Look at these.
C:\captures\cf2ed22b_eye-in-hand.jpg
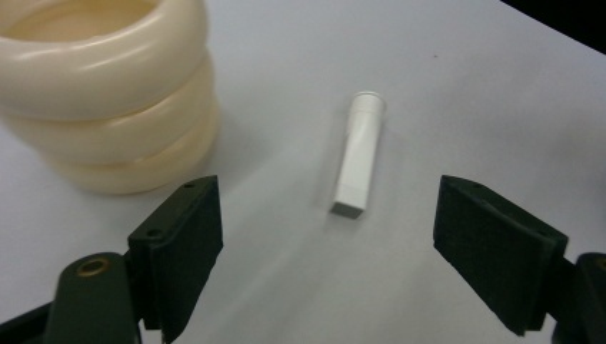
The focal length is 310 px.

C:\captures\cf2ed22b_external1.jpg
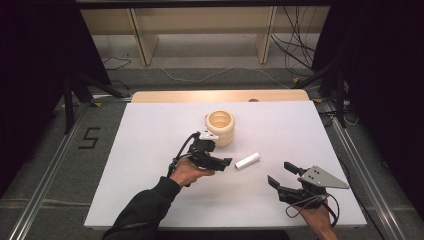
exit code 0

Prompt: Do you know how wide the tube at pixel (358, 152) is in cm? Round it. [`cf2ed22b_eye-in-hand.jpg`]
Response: 2

